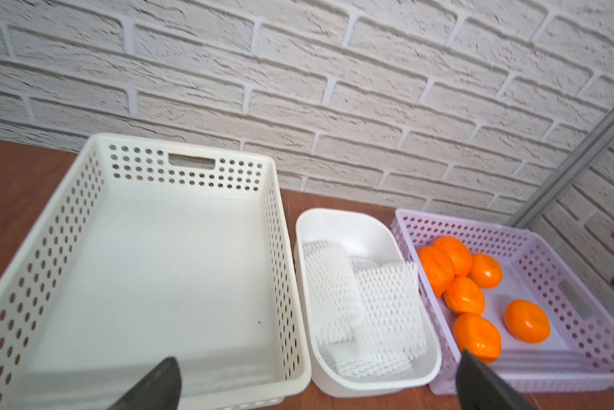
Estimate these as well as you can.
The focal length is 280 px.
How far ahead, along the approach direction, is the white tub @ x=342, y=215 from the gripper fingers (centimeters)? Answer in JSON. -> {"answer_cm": 34.5}
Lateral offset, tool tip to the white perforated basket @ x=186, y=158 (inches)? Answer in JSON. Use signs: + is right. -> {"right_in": -8.6}
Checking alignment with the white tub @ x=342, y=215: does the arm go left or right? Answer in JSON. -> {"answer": "right"}
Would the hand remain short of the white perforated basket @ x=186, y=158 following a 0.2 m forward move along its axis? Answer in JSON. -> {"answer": true}
